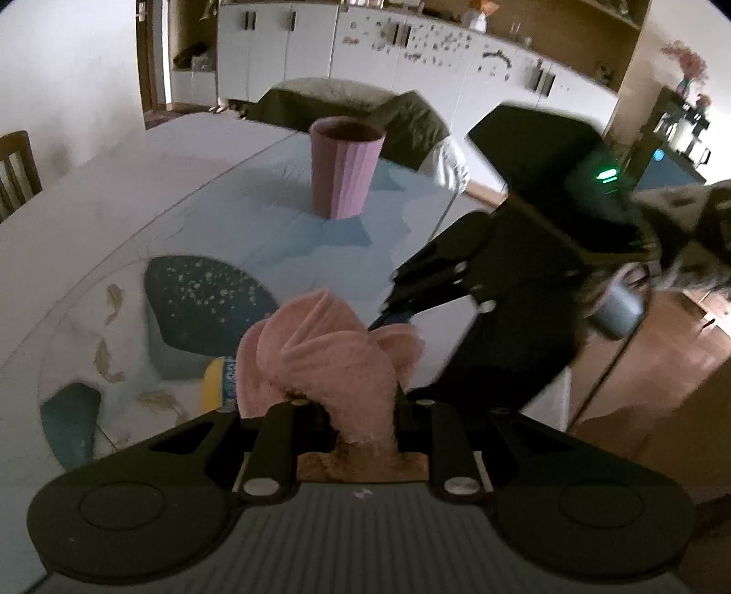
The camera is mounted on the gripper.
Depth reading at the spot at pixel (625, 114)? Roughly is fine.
137 centimeters.
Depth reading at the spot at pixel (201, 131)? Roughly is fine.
52 centimeters.
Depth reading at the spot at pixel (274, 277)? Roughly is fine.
32 centimeters.
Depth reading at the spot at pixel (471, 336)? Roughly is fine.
16 centimeters.
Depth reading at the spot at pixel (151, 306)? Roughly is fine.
27 centimeters.
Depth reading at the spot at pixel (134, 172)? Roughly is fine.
41 centimeters.
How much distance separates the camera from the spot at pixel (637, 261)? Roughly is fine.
12 centimeters.
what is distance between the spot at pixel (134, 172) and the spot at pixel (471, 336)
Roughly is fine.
53 centimeters.
